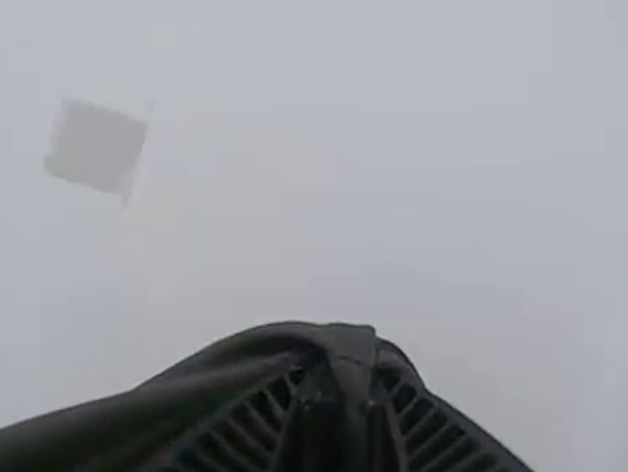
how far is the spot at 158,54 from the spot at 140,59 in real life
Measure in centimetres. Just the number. 1.3
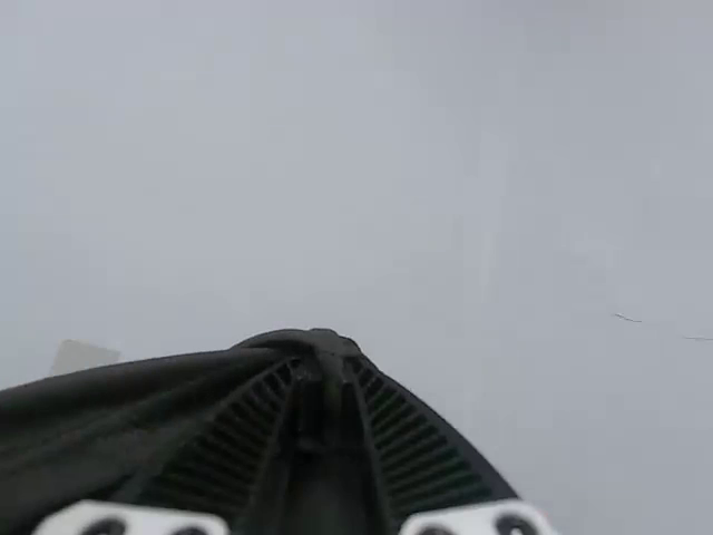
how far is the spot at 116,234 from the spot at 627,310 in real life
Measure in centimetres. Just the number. 55.5
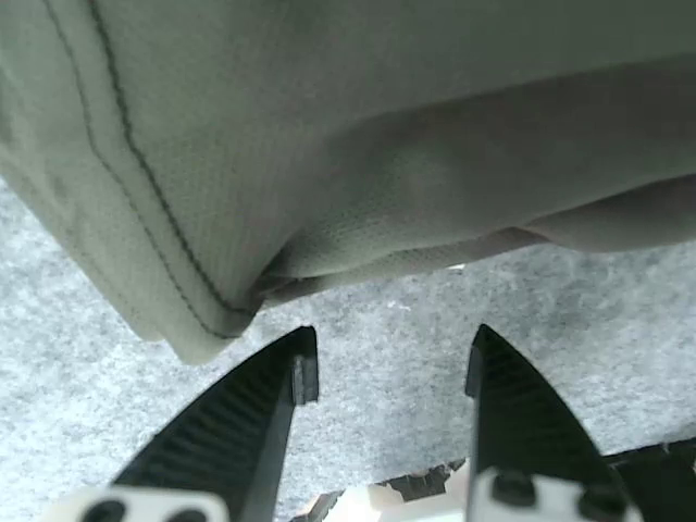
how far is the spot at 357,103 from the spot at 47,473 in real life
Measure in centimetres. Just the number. 18.4
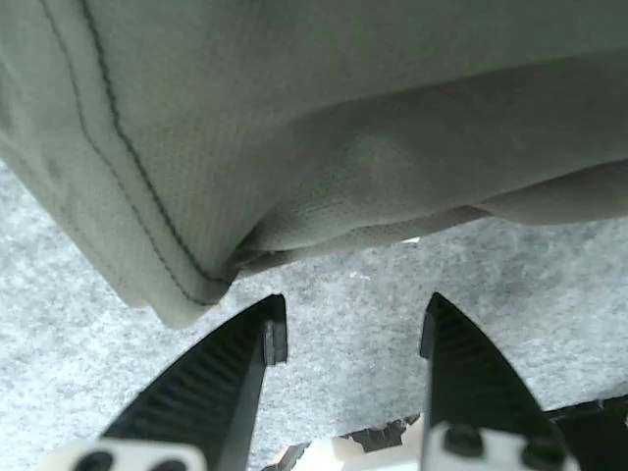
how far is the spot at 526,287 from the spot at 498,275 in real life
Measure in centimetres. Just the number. 1.6
